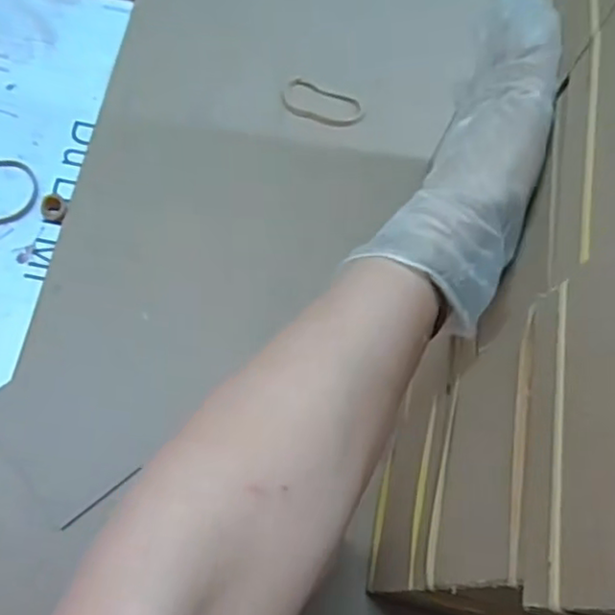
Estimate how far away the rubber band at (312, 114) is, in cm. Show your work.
Edges: (282, 91), (361, 120)
True size ≈ 7.2 cm
Apparent size = sqrt((361 - 282)^2 + (120 - 91)^2) = 84 px
Focal length ≈ 630 px
Distance from the camera = focal length * true size / apparent size = 630 * 7.2 / 84 = 54.0 cm
